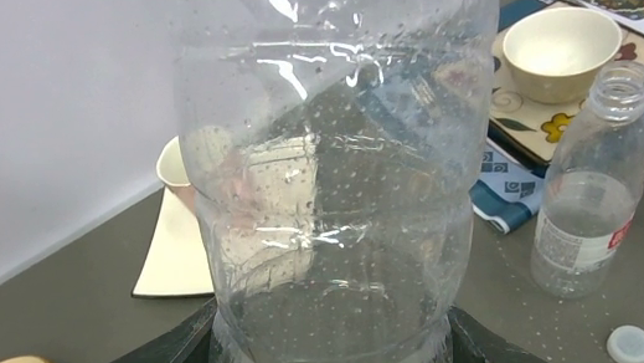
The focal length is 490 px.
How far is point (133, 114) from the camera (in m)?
0.63
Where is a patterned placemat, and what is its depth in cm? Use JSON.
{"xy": [534, 124], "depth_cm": 54.0}
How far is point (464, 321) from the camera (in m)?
0.12
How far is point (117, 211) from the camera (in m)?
0.69
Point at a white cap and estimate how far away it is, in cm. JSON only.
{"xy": [629, 344], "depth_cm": 39.5}
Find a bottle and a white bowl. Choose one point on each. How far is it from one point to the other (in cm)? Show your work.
Bottle: at (597, 170), depth ≈ 31.2 cm
White bowl: at (559, 47), depth ≈ 54.9 cm
Difference in the image plane ≈ 19.6 cm
Depth difference = 54.9 - 31.2 = 23.7 cm
Total distance = sqrt(difference in the image plane^2 + depth difference^2) = sqrt(19.6^2 + 23.7^2) = 30.8 cm
